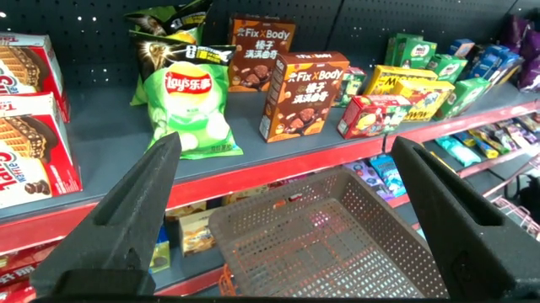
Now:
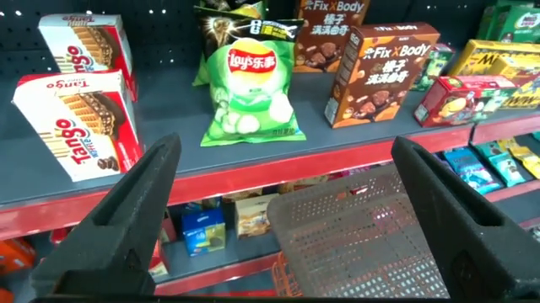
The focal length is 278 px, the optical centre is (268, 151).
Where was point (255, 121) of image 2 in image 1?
[193, 139]
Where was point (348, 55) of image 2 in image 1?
[276, 78]
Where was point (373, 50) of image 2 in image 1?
[296, 75]
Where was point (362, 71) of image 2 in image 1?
[288, 92]
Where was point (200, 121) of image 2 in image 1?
[139, 140]
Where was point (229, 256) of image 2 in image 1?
[174, 274]
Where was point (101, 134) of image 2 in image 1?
[30, 157]
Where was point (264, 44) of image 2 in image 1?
[200, 67]
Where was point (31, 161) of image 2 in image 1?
out of view
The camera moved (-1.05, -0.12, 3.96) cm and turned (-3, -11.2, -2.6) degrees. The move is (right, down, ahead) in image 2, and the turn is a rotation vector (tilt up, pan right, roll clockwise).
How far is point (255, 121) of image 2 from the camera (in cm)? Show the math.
In image 1: (193, 139)
Lens distortion: small
Without the rotation = (193, 139) rotated by (3, 11.2, 2.6) degrees = (250, 123)
Disparity in x = 250 - 255 = -5 px, too small to triangulate
Estimated depth ~ 43.0 cm
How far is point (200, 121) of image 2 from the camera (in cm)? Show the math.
In image 1: (139, 140)
Lens distortion: small
Without the rotation = (139, 140) rotated by (3, 11.2, 2.6) degrees = (201, 122)
Disparity in x = 201 - 200 = 1 px, too small to triangulate
Estimated depth ~ 48.5 cm
